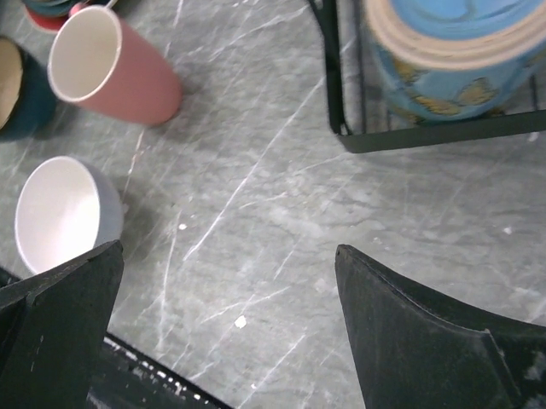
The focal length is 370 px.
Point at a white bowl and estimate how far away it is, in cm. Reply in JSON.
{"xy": [70, 215], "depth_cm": 39.2}
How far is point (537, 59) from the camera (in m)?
0.16
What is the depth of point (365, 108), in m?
0.30
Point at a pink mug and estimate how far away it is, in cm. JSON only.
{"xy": [113, 76], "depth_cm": 28.8}
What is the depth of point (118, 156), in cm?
41.1
